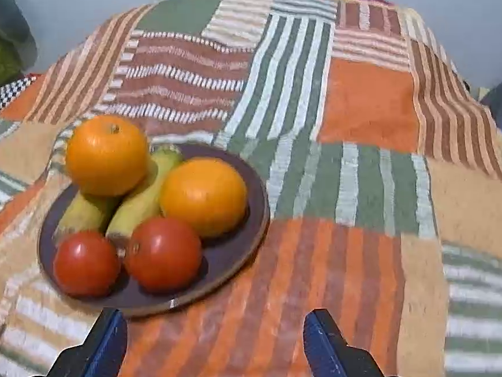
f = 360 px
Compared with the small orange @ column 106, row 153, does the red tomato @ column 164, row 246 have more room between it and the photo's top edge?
yes
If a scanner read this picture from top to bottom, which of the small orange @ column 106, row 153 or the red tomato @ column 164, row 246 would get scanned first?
the small orange
